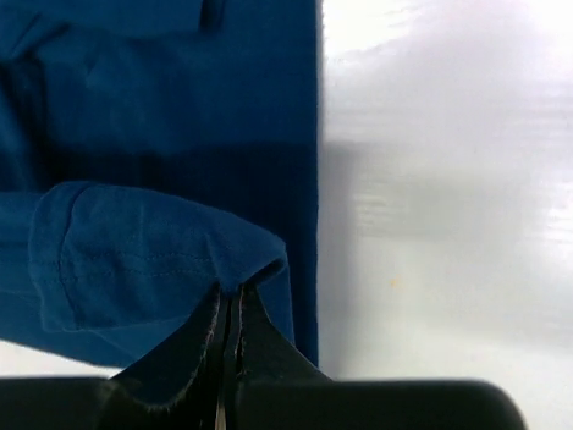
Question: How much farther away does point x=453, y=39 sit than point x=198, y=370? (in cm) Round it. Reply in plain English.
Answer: Approximately 10 cm.

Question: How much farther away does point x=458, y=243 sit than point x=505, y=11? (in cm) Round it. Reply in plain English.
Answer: Approximately 4 cm.

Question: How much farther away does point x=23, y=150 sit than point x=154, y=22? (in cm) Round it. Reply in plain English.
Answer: Approximately 5 cm.

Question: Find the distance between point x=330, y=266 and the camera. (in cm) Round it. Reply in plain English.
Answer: I'd estimate 23 cm.

